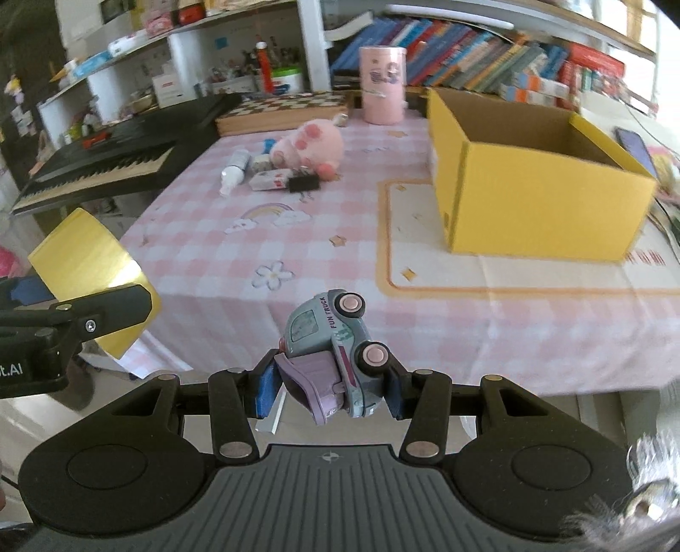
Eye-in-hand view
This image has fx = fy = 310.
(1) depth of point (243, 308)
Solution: 29.6 cm
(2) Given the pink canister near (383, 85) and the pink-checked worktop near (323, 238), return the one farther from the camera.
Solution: the pink canister
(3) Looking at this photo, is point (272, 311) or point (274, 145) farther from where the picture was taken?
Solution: point (274, 145)
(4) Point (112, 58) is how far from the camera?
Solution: 65.1 cm
